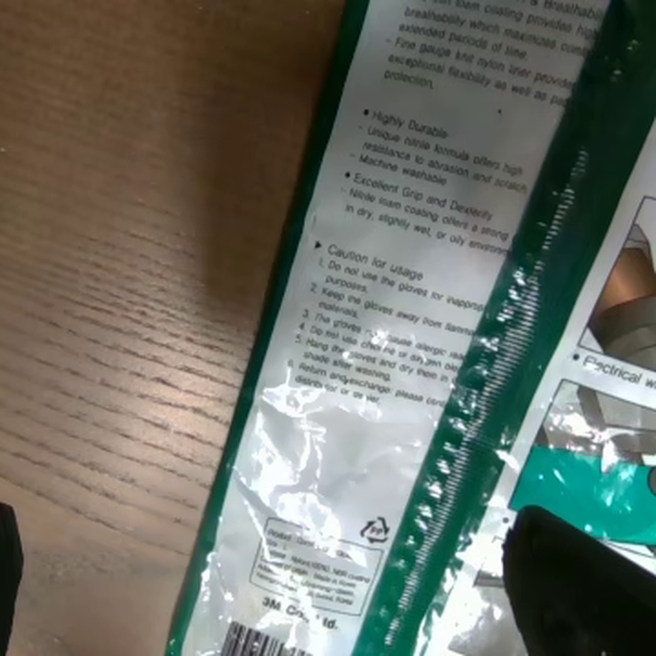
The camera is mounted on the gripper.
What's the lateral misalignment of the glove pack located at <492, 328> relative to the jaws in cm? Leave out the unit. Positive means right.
5.9
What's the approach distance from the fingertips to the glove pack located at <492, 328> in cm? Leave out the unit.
6.2
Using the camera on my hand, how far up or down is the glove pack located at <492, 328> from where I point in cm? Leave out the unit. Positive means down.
-0.7
